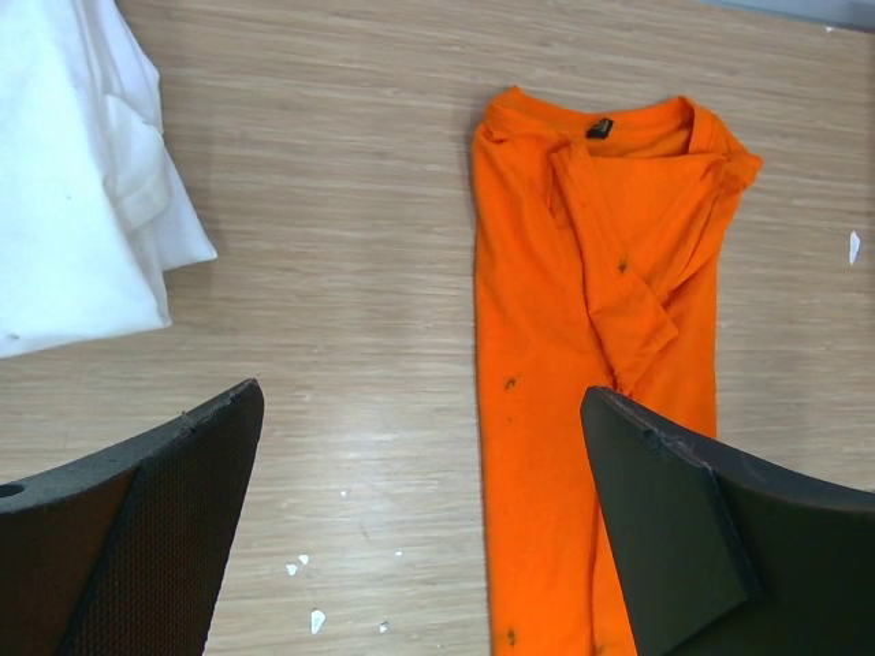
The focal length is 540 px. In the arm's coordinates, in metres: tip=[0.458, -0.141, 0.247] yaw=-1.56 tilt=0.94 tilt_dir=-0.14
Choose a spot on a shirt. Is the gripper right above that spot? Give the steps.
Shirt: pixel (573, 342)
Going straight down, the gripper lands at: (360, 370)
Gap right in the image ≈ 0.156 m
Gap up in the image ≈ 0.021 m
Image right, in the arm's axes = (cos(yaw), sin(yaw)) = (cos(-1.56), sin(-1.56)) = (0.011, -1.000)
Image up, in the arm's axes = (-sin(yaw), cos(yaw)) = (1.000, 0.011)
Move = gap right × image right + gap up × image up = 0.156 × (0.011, -1.000) + 0.021 × (1.000, 0.011) = (0.023, -0.156) m
New position = tip + move = (0.458, -0.141) + (0.023, -0.156) = (0.481, -0.297) m
Length of the move = √(0.023² + (-0.156)²) = 0.158 m
Lined up (within 0.02 m)? 0.158 ≥ 0.02, so no
